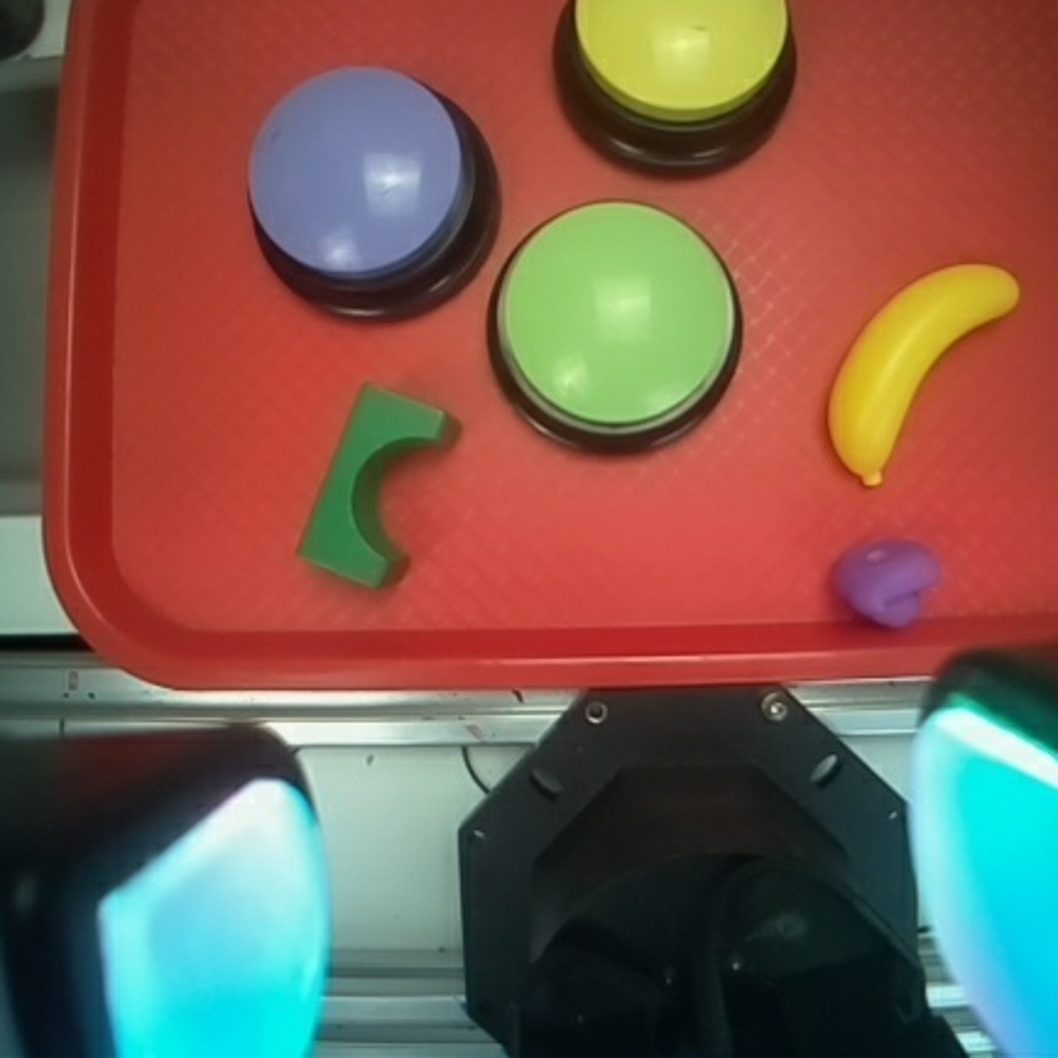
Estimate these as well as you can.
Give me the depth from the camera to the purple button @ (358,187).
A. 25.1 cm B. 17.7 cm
A.
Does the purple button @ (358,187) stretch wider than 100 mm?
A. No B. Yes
A.
